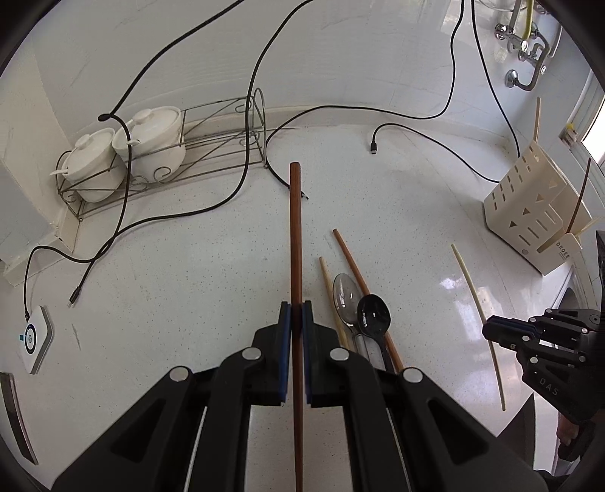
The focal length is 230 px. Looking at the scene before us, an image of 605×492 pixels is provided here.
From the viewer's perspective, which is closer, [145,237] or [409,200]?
[145,237]

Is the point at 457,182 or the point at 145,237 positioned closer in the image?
the point at 145,237

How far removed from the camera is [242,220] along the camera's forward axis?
258 mm

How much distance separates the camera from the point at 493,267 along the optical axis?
261mm

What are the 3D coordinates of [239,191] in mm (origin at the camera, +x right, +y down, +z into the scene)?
(-75, -79, 279)

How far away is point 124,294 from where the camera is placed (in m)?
0.201

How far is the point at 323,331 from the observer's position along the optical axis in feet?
0.304

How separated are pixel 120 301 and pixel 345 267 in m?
0.252

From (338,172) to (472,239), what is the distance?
0.748 feet

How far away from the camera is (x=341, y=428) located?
16.4 centimetres

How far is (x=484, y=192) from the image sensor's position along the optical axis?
34.5 cm

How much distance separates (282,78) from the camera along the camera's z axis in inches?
10.97

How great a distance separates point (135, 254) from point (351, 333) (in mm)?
252

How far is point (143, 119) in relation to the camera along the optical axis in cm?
19.9

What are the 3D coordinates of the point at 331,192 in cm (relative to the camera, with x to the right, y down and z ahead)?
(4.1, -8.0, 29.1)

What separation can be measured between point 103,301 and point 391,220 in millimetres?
366

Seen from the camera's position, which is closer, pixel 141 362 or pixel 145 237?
pixel 141 362

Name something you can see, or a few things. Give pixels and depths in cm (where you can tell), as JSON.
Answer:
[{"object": "white counter", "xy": [189, 273], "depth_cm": 22.2}, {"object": "wire rack", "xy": [189, 151]}, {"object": "dark brown chopstick", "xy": [295, 235], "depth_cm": 13.8}, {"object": "cream slotted utensil holder", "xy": [529, 204]}]
